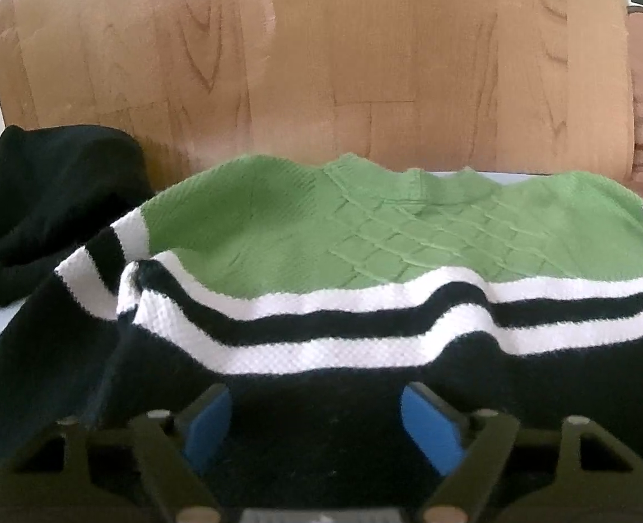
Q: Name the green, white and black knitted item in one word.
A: Sweater
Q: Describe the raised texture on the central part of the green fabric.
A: It has raised crisscrossing lines that form a diamond lattice.
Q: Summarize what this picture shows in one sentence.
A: A green, black and white sweater lies spread out near a wood-grained surface, with a gripper with blue pads at the bottom of the view.
Q: So how far away from us is the surface at (x=479, y=160) in this picture? Tell me briefly.
A: About 45.4 cm from the camera.
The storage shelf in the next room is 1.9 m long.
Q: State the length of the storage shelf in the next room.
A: 1.9 m
Q: Say whether the spot @ (x=311, y=51) is located less than 70 cm from the camera that shot this.
A: yes
Q: What distance is the black garment @ (x=48, y=203) from the camera at? Tell me briefly.
A: It's roughly 30.1 cm from the lens.
Q: How much is the distance from the black garment @ (x=48, y=203) to the spot @ (x=311, y=51)? Tell me briefly.
A: Estimated: 29.9 cm.
